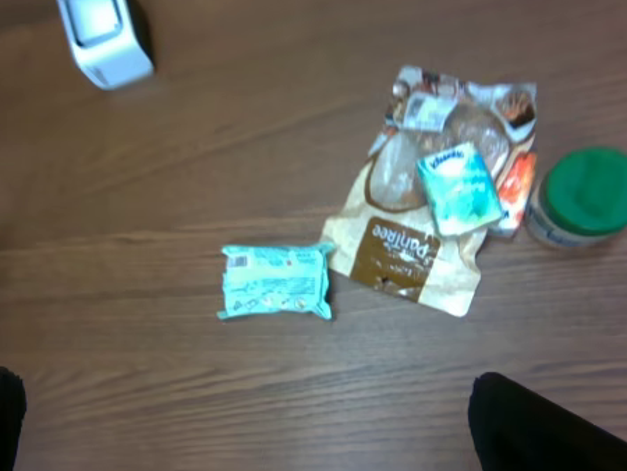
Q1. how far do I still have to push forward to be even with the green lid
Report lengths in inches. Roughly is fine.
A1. The green lid: 10 inches.

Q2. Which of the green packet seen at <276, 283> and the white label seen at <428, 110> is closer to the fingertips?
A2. The green packet is nearer.

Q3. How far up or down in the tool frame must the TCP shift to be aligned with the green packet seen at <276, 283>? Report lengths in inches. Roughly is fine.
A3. Shift 7 inches down.

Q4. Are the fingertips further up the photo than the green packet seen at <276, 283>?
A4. No.

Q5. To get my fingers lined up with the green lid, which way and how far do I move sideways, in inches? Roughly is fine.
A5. Probably 10 inches to the right.

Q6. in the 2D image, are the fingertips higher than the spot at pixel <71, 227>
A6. No.

